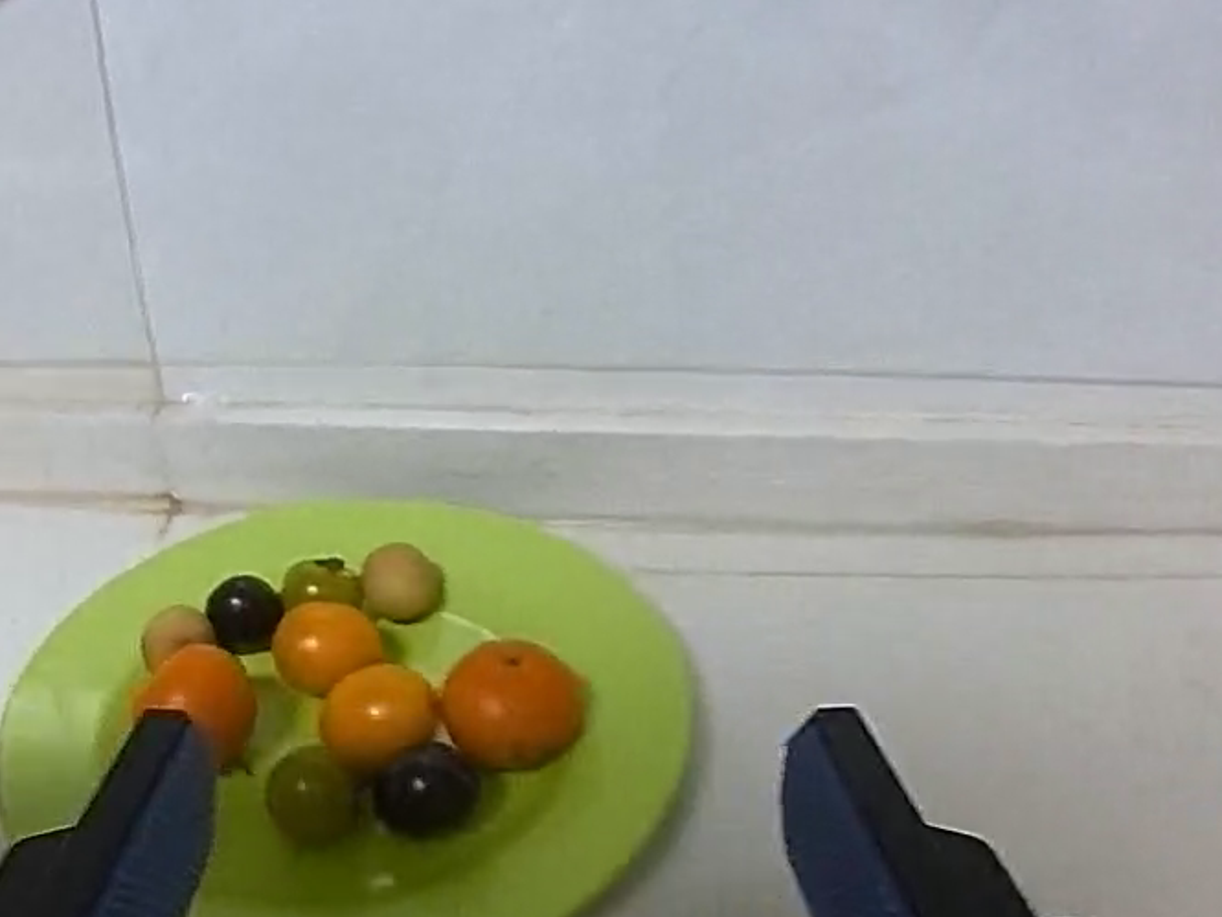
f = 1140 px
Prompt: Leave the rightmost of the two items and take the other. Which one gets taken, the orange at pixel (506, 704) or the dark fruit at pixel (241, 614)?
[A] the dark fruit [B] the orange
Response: A

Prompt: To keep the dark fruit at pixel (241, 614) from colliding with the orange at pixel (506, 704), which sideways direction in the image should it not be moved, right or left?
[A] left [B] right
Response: B

